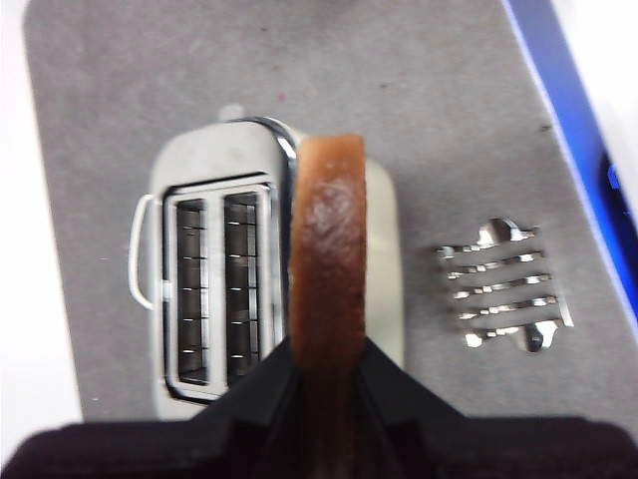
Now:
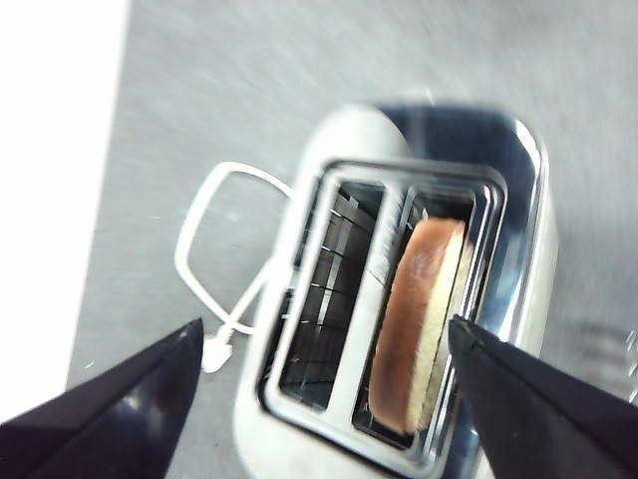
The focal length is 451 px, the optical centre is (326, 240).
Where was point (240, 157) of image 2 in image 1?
hidden
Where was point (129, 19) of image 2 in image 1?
[35, 88]
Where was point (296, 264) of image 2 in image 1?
[164, 278]
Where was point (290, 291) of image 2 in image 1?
[166, 301]
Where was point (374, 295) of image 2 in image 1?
[217, 287]
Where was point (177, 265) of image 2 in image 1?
[134, 294]
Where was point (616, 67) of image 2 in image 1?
[409, 21]
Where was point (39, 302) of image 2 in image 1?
[35, 359]
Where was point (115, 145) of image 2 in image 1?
[57, 205]
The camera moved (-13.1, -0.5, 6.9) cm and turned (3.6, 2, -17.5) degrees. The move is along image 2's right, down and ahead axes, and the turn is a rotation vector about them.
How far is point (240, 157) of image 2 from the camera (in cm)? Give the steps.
Same point in image 1: hidden, so can't triangulate
Estimated depth ≈ 59.3 cm
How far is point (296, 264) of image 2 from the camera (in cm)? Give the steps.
Same point in image 1: (164, 278)
Lens distortion: small
With the camera's turn undone = (164, 278) rotated by (-3.6, -2, 17.5) degrees = (137, 253)
Disparity in x = 137 − 296 = -159 px
Pixels from centre = 137 − 326 = -189 px
Depth = (focal length × move right − pixels from centre × move ahead) / disparity = (451 × (-13.1) − (-189) × 6.9) / (-159) = (-5908.1 − (-1304.1)) / (-159) = -4604 / (-159) = 29.0 cm
